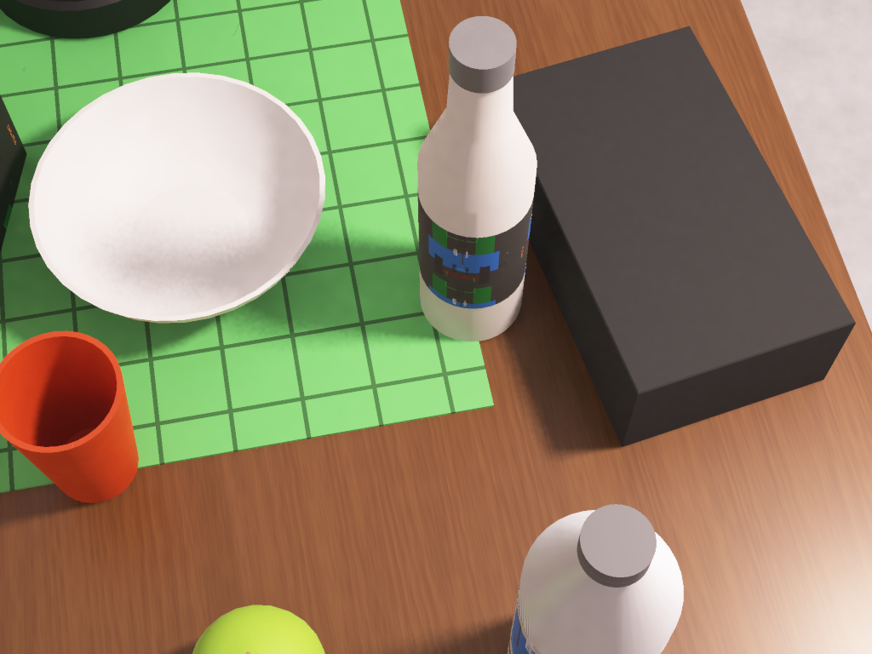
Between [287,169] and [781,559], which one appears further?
[287,169]

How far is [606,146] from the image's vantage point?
789 millimetres

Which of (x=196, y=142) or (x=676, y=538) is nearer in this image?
(x=676, y=538)

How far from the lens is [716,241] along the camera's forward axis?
75.9 centimetres

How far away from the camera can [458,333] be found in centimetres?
80.1

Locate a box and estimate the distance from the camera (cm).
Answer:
(670, 239), 76.0 cm

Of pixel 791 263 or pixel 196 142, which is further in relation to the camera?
pixel 196 142

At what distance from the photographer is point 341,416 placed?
2.577ft

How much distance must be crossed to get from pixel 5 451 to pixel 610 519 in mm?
381

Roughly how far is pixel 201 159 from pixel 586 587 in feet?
1.355

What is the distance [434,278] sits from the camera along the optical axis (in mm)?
761

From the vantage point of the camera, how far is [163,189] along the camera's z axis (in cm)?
85.2

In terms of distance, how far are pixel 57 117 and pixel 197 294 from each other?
164mm

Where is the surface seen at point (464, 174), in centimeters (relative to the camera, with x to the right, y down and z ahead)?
(1.4, -7.3, 67.1)

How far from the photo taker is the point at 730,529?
757 millimetres

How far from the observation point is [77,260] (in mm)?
805

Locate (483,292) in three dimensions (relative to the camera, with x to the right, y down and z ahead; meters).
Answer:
(0.026, -0.019, 0.757)

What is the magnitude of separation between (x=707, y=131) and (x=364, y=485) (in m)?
0.278

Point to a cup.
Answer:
(66,408)
